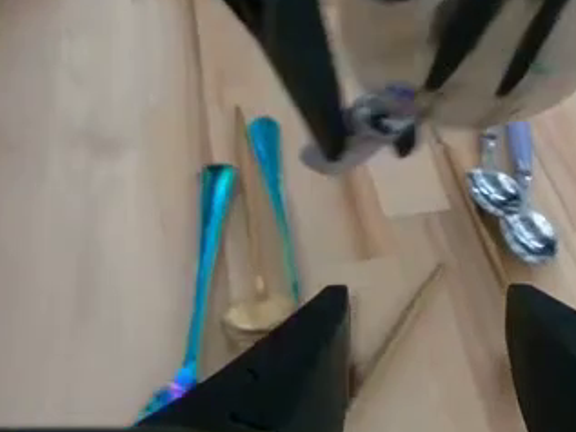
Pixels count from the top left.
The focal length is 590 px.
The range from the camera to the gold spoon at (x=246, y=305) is 300mm.
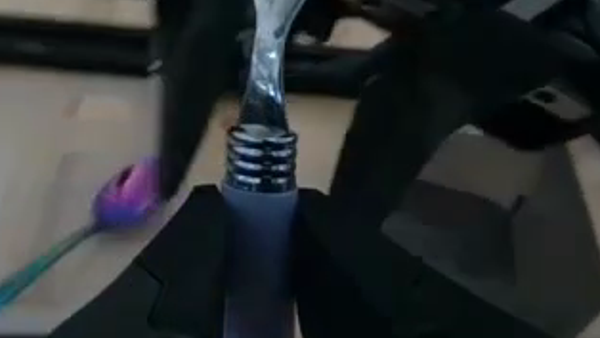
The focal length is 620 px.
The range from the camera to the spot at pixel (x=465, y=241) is 470mm.
